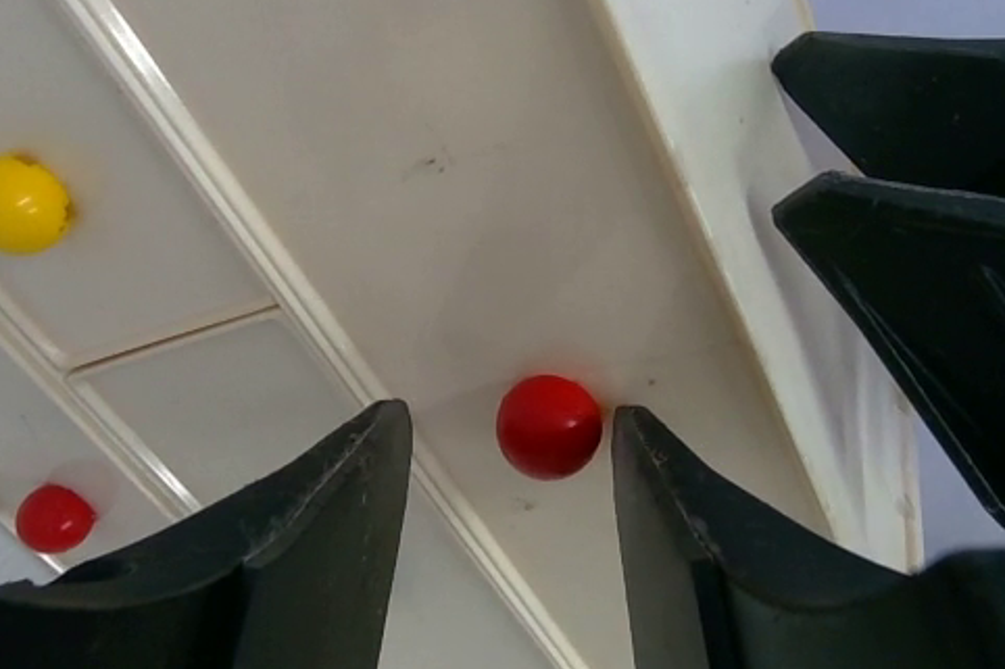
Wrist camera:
**Which side of the small red knob at (547,424) is the inner side, facing the yellow knob at (15,209), in the image, right or left?**
left

**As a shutter curtain closes across the frame starting from the right, which is hidden last, the yellow knob at (15,209) or the small red knob at (547,424)?**
the yellow knob

**Trimming the picture strip by strip from its bottom, does the yellow knob at (15,209) survive longer than the small red knob at (547,424)?**
yes

